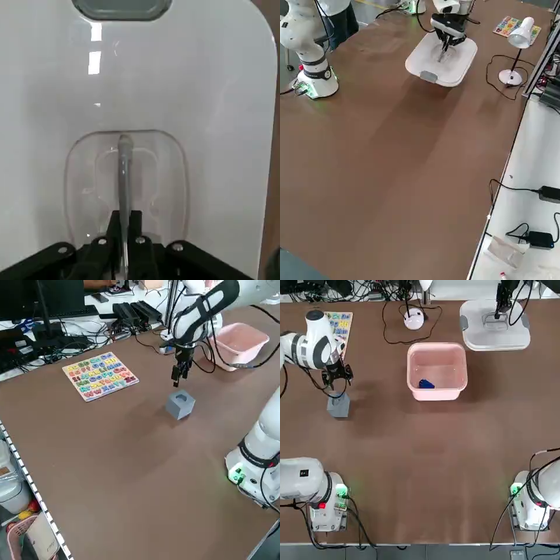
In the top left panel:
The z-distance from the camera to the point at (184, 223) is 17.5 cm.
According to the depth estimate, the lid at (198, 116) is 16.1 cm from the camera.
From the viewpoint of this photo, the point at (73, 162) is 16.3 cm away.
